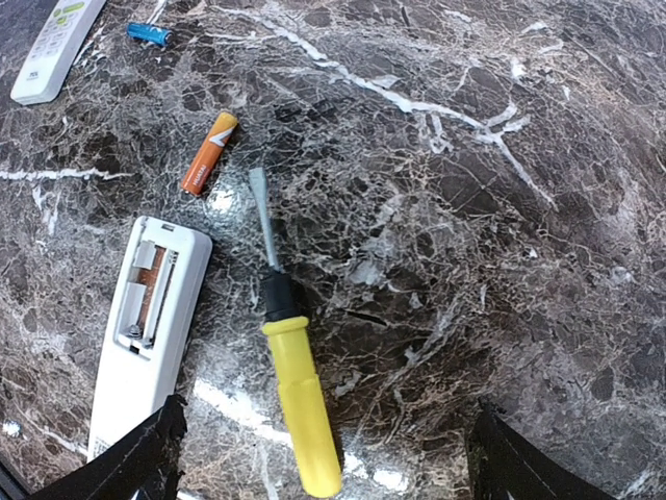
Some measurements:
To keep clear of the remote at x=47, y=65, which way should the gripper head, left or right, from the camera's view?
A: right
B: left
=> A
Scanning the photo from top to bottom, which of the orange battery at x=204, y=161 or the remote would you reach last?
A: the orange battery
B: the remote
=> A
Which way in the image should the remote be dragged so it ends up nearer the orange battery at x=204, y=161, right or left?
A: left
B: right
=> B
